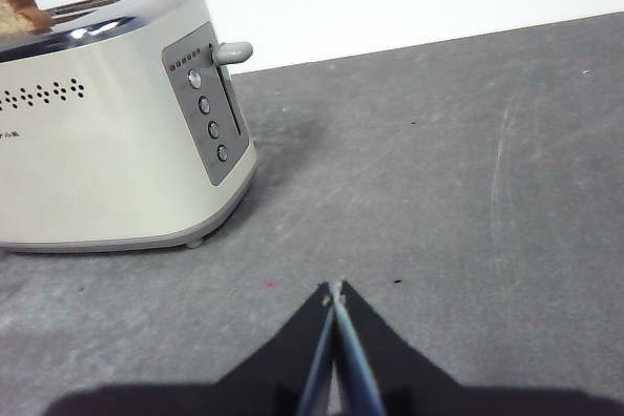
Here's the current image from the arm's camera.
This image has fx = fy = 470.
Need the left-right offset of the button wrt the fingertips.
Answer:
10.6 centimeters to the left, roughly.
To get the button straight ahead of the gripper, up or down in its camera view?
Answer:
Up, in the image.
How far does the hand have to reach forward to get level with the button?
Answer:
It's 26.3 centimeters.
